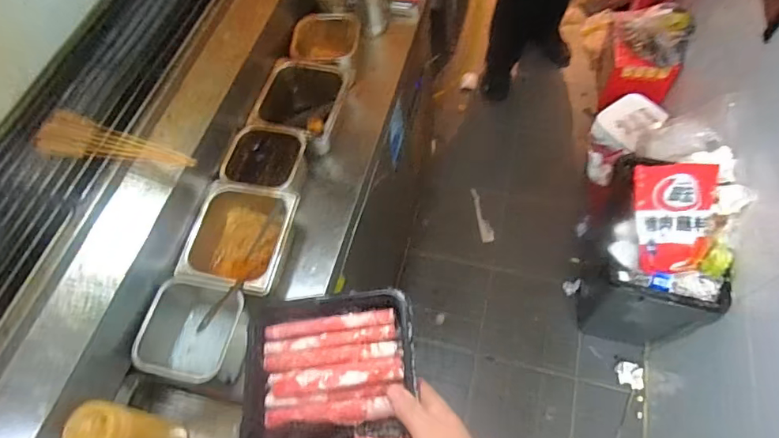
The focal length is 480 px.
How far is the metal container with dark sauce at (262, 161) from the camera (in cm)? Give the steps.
Opposite edges: (224, 158), (303, 158)
True size ≈ 14.5 cm
Size in pixels = 303 − 224 = 79 px
Depth = focal length × true size ÷ size in pixels = 480 × 14.5 ÷ 79 = 88.1 cm
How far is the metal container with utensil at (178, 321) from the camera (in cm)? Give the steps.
Opposite edges: (208, 284), (172, 381)
True size ≈ 16.1 cm
Size in pixels = √((208 − 172)² + (381 − 284)²) = 103 px
Depth = focal length × true size ÷ size in pixels = 480 × 16.1 ÷ 103 = 75.0 cm
